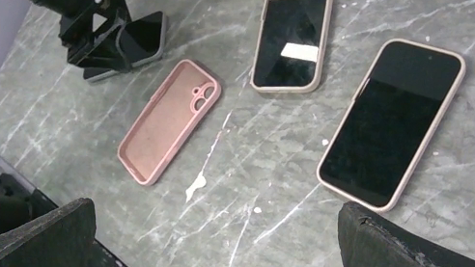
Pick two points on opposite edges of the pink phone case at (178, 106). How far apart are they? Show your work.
Actual size ≈ 15.5 cm
Endpoints: (129, 171), (205, 71)
Apparent size = √((205 − 129)² + (171 − 71)²) = 126 px
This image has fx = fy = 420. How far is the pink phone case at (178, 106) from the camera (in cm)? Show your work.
Depth = focal length × actual size / apparent size = 420 × 15.5 / 126 = 51.7 cm
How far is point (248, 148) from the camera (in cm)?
44.6
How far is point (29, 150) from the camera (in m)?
0.642
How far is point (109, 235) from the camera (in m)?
0.517
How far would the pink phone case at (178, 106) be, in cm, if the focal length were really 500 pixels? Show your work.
Depth = focal length × actual size / apparent size = 500 × 15.5 / 126 = 61.5 cm
